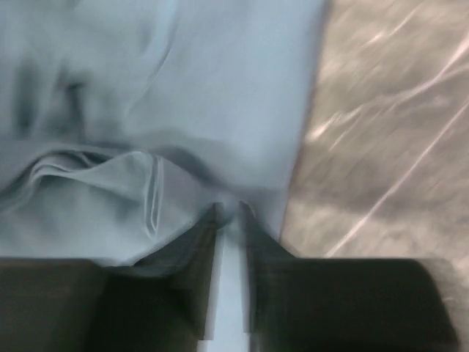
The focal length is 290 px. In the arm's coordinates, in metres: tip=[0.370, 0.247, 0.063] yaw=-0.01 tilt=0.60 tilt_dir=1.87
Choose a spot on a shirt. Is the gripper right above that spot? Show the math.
Shirt: pixel (220, 96)
Where the gripper would land: (246, 183)
Gap right in the image ≈ -0.016 m
Gap up in the image ≈ 0.055 m
Image right, in the arm's axes = (cos(yaw), sin(yaw)) = (cos(-0.01), sin(-0.01)) = (1.000, -0.010)
Image up, in the arm's axes = (-sin(yaw), cos(yaw)) = (0.010, 1.000)
Move = gap right × image right + gap up × image up = -0.016 × (1.000, -0.010) + 0.055 × (0.010, 1.000) = (-0.015, 0.055) m
Goal = tip + move = (0.370, 0.247) + (-0.015, 0.055) = (0.355, 0.302) m
Distance to move = √((-0.015)² + 0.055²) = 0.057 m
Lined up (within 0.02 m)? 0.057 ≥ 0.02, so no
